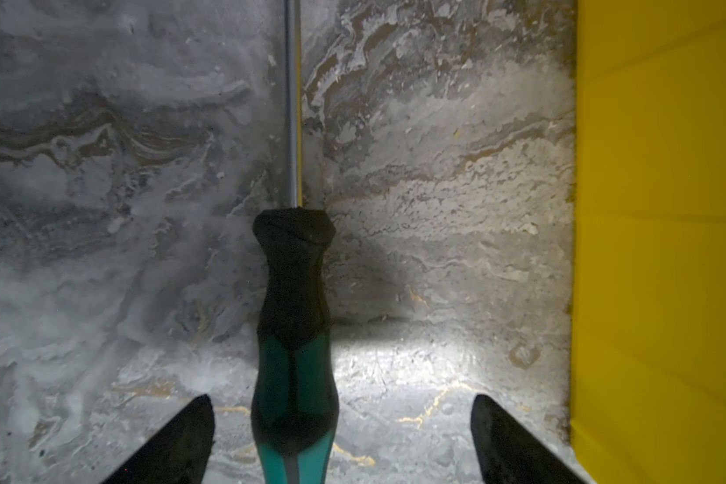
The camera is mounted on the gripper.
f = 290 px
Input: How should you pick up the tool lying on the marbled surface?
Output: Close the gripper across the sides of its thick handle and lift it gently, keeping the shaft clear of anything nearby.
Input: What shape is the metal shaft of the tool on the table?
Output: Long, thin and straight
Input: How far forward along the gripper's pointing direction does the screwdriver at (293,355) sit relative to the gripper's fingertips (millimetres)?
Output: 12mm
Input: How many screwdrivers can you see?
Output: Just one
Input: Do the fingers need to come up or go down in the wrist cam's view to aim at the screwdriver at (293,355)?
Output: up
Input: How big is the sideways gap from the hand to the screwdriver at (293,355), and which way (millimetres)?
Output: left by 17mm
